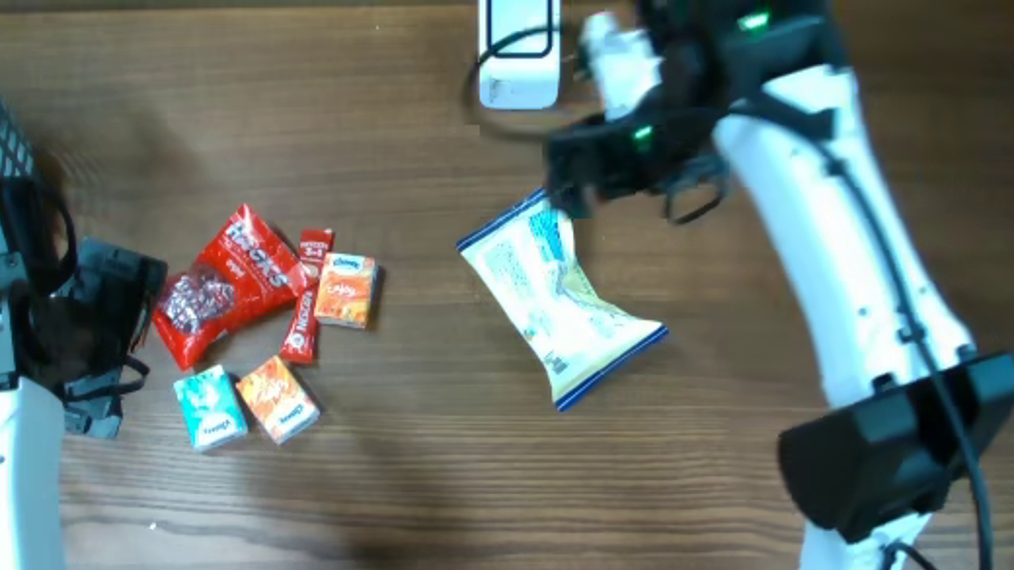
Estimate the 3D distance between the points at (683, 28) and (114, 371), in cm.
44.8
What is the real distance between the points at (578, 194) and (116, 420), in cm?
38.6
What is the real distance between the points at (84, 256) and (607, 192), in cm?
38.9
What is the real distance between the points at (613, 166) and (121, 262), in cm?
36.9
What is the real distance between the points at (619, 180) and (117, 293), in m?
0.372
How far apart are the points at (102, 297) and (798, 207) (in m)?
0.469
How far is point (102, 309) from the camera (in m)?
0.622
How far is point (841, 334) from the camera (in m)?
0.475
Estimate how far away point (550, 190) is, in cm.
72.7
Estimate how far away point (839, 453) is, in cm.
47.7
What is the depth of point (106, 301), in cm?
63.5
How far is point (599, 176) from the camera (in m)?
0.654
